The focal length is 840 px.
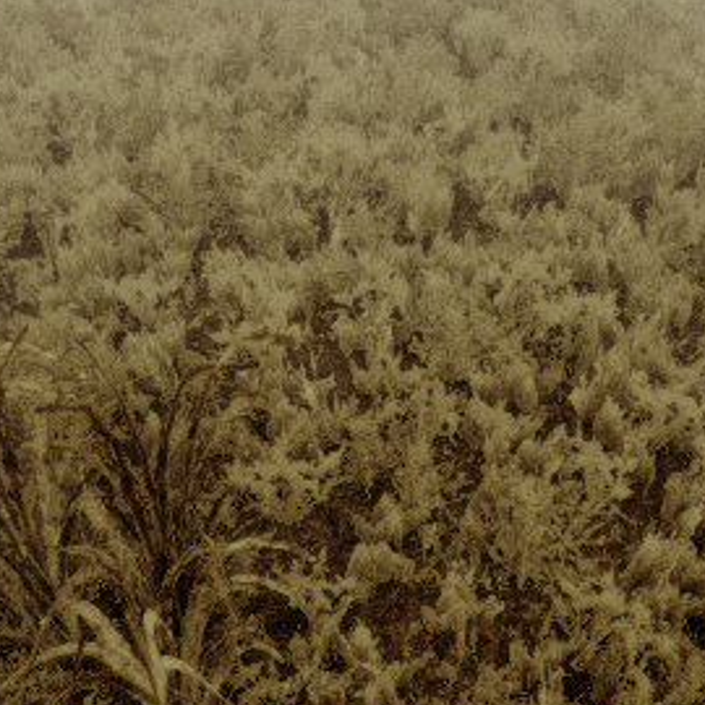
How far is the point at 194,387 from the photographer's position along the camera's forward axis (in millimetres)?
5049

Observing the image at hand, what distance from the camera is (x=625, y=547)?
435cm

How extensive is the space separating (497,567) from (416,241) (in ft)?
8.17

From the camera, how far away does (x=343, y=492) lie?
4.62 metres

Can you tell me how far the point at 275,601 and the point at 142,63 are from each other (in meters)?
4.77

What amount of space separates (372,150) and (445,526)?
2.76m

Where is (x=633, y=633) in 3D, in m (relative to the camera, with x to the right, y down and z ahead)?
(1.19, 1.18, 3.46)

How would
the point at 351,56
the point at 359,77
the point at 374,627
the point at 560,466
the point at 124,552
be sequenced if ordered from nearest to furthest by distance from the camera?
the point at 124,552
the point at 374,627
the point at 560,466
the point at 359,77
the point at 351,56

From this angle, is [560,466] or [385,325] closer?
[560,466]

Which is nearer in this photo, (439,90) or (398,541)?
(398,541)

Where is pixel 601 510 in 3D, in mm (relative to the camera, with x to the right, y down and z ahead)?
(1377, 869, 4499)

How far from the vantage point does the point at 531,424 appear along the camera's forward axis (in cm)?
449

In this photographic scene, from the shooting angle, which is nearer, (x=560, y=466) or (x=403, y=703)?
(x=403, y=703)

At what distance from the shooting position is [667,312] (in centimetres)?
532

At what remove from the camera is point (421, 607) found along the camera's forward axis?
3.99 m

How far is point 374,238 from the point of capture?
5694 mm

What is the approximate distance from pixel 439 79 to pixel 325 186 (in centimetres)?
162

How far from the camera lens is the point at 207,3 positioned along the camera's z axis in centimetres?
751

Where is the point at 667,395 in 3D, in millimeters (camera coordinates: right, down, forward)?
(1739, 244, 4407)

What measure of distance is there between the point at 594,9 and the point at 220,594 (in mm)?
7481

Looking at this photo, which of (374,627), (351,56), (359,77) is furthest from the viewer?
(351,56)

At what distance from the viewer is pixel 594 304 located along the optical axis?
16.0 feet

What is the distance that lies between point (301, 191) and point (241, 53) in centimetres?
206
